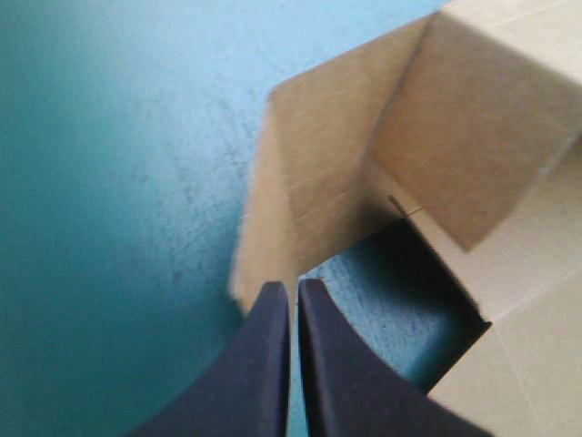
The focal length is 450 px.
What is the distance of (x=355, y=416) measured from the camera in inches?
2.42

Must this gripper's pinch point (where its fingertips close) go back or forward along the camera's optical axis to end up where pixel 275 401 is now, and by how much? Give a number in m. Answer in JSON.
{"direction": "back", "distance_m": 0.049}

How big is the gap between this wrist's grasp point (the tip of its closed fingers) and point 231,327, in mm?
219

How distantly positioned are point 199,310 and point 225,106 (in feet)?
0.522

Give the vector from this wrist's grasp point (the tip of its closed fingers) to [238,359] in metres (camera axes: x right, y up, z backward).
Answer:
(-0.010, 0.002, 0.040)

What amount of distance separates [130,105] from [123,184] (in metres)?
0.063

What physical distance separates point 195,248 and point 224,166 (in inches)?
2.63

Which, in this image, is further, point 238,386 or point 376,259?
point 376,259

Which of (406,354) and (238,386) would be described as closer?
(238,386)

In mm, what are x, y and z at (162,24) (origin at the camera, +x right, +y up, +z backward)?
(-101, 140, -367)

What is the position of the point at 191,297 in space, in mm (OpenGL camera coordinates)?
(-69, -73, -324)

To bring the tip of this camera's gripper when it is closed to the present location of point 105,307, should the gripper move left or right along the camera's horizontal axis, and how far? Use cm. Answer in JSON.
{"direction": "left", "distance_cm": 12.7}

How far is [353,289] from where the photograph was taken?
13.75 inches

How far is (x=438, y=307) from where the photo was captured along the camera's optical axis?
0.360 meters

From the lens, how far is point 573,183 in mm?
403

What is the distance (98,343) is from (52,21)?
0.802 ft

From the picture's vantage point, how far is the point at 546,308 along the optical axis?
0.375 metres

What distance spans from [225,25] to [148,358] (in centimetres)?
26.6

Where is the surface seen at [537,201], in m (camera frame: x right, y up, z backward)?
(0.217, -0.005, -0.393)

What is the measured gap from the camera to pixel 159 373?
0.309 metres

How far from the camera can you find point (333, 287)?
347 millimetres

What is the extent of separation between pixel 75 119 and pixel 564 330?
1.381 feet

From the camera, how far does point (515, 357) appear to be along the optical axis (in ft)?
1.184

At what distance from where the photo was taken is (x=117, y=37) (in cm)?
35.8
